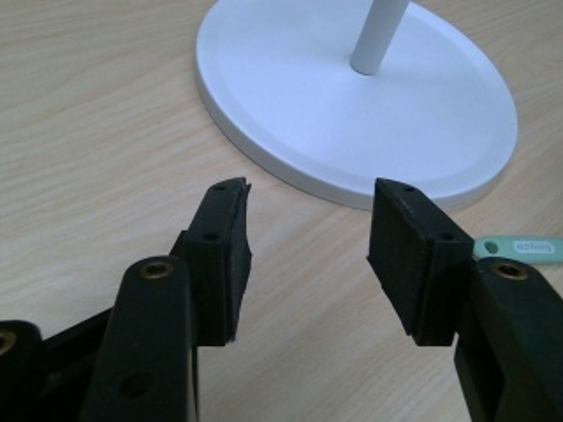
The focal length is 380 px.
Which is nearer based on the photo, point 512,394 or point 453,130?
point 512,394

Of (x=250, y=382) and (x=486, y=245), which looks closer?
(x=250, y=382)

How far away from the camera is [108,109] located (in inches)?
7.88

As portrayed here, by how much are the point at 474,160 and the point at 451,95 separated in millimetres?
55

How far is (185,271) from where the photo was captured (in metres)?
0.07

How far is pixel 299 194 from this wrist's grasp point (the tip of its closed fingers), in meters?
0.08

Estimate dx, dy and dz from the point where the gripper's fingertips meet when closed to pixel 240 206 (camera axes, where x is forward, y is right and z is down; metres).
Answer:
(-0.016, -0.021, -0.009)

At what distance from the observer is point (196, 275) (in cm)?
7.9

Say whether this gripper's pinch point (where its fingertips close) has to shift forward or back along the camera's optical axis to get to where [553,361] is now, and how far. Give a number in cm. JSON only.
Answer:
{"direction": "back", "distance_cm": 6.0}

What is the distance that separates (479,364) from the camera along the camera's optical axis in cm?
7.1

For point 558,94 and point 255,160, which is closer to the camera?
point 255,160

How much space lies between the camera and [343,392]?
0.15 m

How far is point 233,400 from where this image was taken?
0.452 ft

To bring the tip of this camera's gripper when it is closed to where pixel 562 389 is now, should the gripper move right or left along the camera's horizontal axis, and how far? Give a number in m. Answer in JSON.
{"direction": "right", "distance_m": 0.026}

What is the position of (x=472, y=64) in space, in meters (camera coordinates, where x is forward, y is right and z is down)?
(0.269, 0.136, -0.104)

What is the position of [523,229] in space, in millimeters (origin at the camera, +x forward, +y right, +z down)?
(209, 134, 10)

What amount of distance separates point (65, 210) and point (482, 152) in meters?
0.22

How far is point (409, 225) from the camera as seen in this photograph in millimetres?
87

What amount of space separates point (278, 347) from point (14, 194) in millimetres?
130

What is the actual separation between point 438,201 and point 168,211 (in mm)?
134

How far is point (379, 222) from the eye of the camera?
10.8 cm

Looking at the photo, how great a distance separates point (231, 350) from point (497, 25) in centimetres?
35.6

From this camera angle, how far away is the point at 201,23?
235mm

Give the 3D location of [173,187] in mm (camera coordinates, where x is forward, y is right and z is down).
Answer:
(182, -51, -11)

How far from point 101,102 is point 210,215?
0.15 meters

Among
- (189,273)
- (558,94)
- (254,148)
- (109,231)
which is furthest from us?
(558,94)

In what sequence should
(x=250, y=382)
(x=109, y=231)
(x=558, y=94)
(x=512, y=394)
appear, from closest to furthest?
(x=512, y=394) → (x=250, y=382) → (x=109, y=231) → (x=558, y=94)
